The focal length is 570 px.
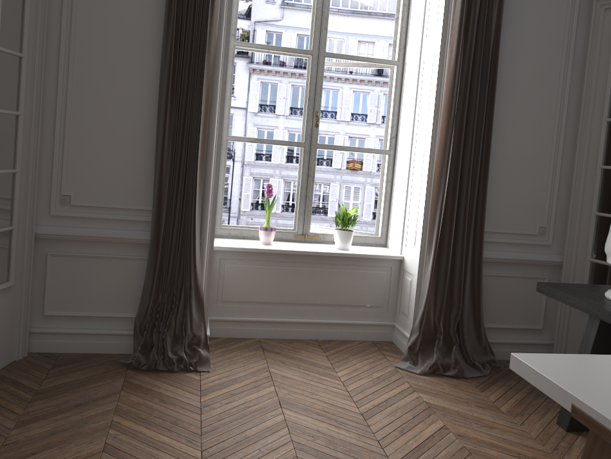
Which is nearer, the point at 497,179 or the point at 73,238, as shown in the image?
the point at 73,238

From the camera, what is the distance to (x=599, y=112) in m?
4.03

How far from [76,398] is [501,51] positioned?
3562mm

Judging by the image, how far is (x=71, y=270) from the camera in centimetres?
371

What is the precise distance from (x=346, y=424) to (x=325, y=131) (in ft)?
16.1

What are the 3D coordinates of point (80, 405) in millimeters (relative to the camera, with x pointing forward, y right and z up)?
(3078, -1184, -921)

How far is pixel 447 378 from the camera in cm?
392

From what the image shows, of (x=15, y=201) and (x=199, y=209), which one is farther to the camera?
(x=199, y=209)

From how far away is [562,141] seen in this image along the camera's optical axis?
13.9ft

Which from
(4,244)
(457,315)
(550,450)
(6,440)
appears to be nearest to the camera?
(6,440)

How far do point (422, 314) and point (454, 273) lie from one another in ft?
1.25

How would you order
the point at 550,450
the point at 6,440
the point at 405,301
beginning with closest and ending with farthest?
the point at 6,440, the point at 550,450, the point at 405,301

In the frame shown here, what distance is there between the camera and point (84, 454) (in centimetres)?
262

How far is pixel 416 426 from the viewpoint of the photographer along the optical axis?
3181 millimetres

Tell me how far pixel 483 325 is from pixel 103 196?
2.83 meters

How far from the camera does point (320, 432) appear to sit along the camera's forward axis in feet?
9.89

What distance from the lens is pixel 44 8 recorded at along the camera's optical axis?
11.0 ft

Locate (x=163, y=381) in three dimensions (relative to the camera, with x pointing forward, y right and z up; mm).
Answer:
(3464, -843, -898)

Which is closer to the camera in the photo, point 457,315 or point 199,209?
point 199,209

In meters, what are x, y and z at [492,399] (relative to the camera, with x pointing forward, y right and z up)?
(3.63, 1.16, -1.05)

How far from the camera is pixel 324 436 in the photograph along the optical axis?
298cm

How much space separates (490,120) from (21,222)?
315 cm

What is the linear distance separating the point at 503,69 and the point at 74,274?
3.30m
